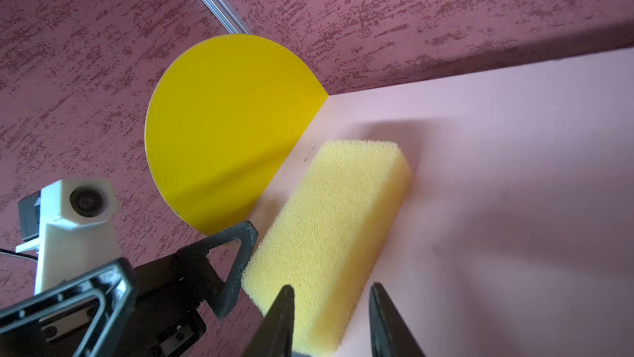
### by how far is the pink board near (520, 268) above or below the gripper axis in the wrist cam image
0.4in up

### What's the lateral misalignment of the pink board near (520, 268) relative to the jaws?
3.1in right

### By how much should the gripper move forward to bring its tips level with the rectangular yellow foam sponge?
About 1.3in

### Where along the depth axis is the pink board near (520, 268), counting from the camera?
About 3.7in

